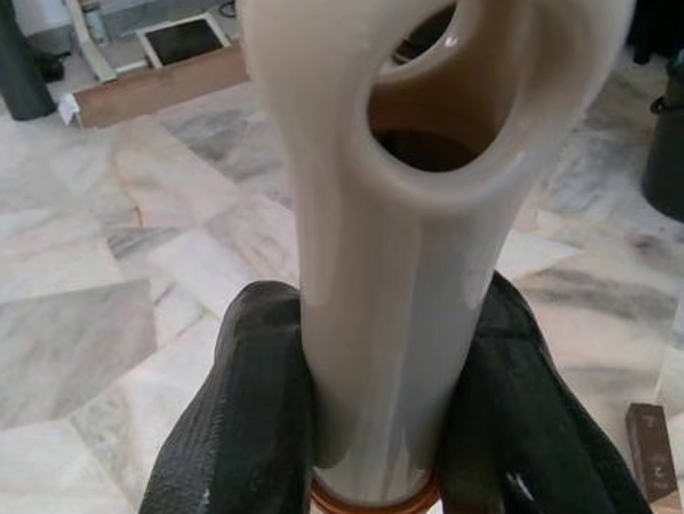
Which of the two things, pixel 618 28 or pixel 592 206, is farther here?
pixel 592 206

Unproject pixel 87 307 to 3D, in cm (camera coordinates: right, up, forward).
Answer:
(-49.2, -9.7, 114.2)

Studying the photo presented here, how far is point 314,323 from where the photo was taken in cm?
7.0

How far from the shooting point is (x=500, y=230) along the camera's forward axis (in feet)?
0.21

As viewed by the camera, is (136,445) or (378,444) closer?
(378,444)

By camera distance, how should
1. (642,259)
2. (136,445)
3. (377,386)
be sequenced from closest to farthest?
(377,386)
(136,445)
(642,259)

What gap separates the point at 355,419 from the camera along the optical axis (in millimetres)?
74

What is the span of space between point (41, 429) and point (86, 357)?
0.15 meters

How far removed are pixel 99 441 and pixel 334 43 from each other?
0.99 meters

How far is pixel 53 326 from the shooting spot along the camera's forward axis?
3.649 ft

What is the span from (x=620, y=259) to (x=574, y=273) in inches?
3.96

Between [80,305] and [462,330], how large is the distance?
1202 millimetres

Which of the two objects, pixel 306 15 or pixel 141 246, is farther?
pixel 141 246

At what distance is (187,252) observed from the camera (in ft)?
4.06

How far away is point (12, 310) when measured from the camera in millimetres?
1147

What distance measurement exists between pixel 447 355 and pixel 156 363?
1.04 meters

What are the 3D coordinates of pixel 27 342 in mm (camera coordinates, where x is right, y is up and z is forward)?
(-583, -158, 1086)

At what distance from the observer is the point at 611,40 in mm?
83

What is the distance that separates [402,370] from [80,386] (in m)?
1.07

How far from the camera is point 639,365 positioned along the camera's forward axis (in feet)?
3.27

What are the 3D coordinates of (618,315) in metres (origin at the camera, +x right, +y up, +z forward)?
(0.487, -0.104, 1.070)

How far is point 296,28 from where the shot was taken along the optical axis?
2.97 inches

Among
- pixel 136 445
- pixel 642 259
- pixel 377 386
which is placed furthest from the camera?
pixel 642 259
